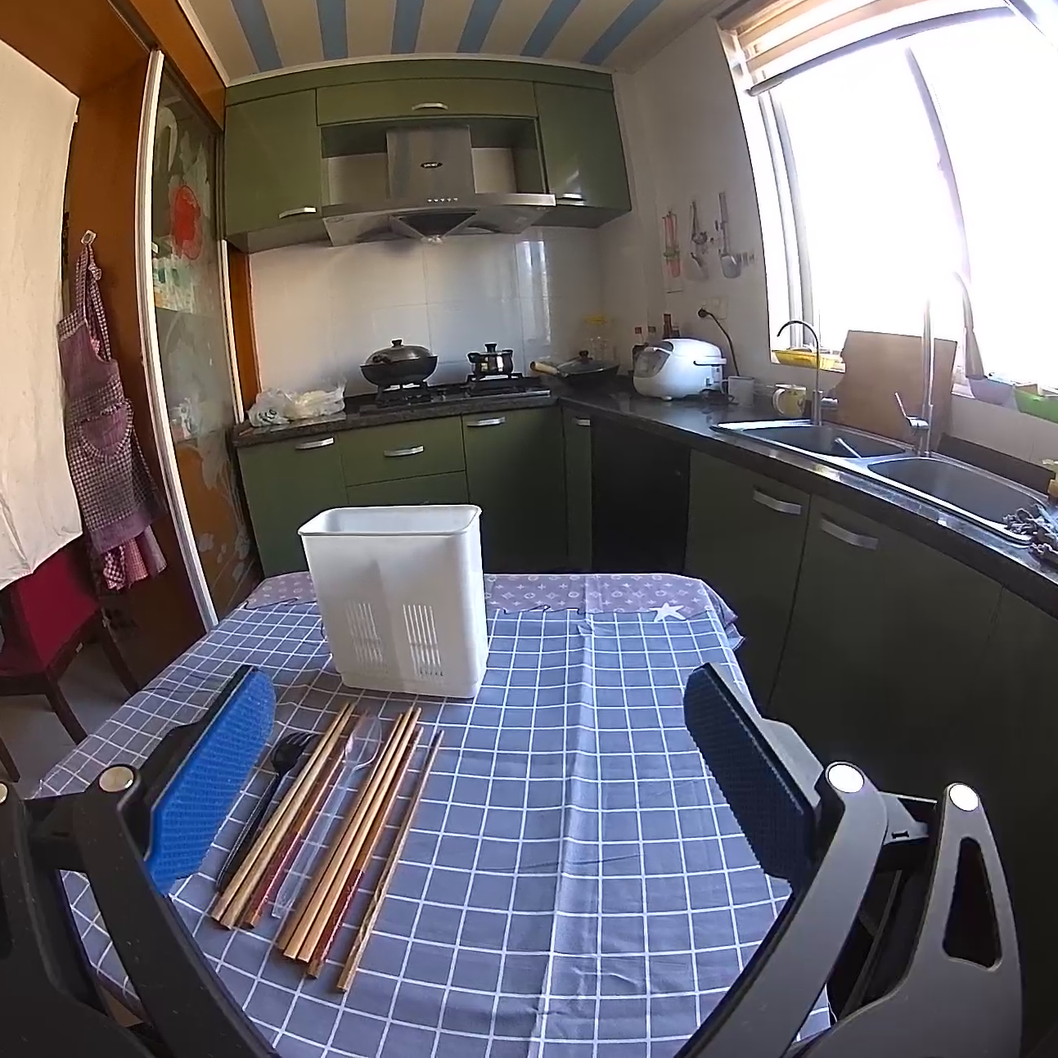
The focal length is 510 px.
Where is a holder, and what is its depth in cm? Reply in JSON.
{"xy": [400, 601], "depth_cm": 39.2}
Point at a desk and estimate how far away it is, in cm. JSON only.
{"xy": [601, 813], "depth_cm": 28.9}
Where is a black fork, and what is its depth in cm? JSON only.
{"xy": [281, 764], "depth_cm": 34.5}
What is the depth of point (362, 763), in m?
0.35
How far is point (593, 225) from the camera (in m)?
2.11
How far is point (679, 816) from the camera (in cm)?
27.4
